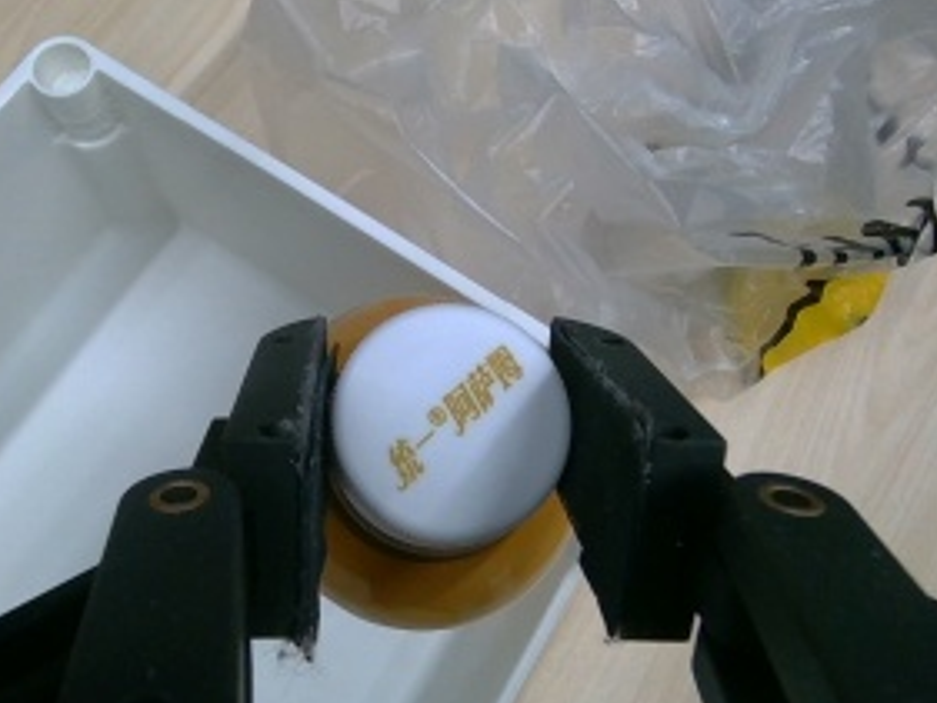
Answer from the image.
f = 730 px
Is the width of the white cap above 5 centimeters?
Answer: no
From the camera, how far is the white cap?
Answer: approximately 8.9 centimeters
